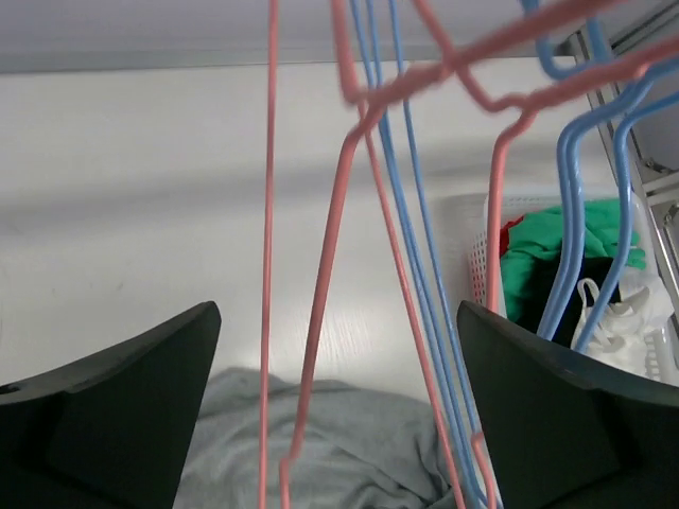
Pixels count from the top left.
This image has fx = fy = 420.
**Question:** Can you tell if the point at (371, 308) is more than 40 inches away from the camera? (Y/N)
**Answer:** N.

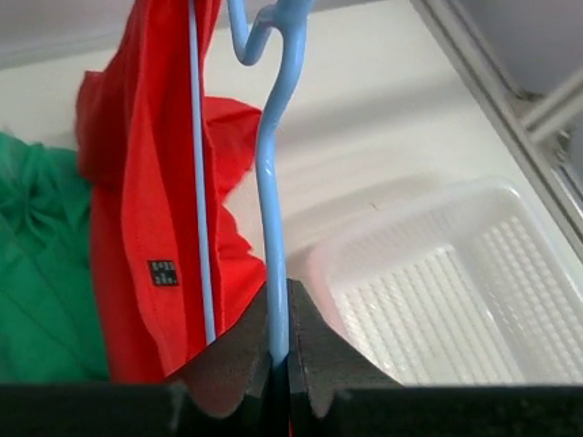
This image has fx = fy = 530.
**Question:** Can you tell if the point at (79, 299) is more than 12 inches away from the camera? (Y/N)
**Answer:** Y.

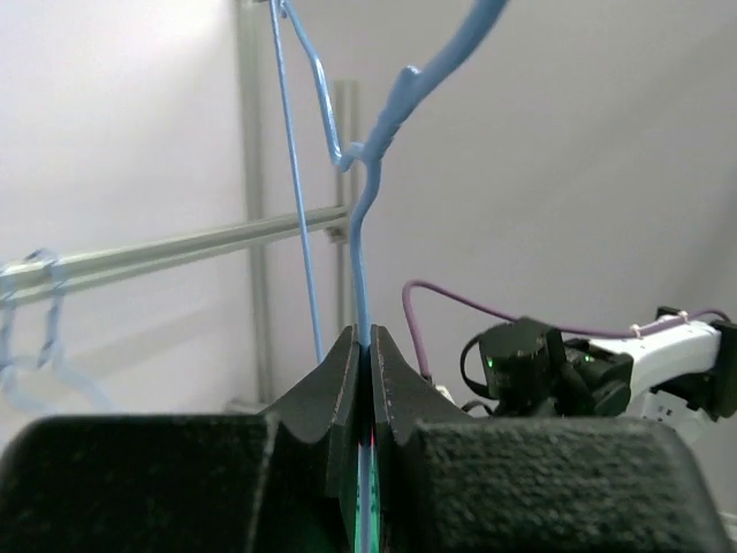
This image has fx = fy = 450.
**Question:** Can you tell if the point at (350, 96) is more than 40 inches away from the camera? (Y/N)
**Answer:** N.

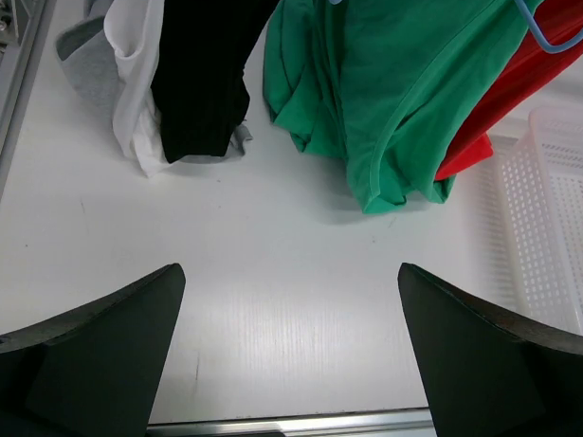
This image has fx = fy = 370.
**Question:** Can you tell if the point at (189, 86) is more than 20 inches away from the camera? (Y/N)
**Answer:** N.

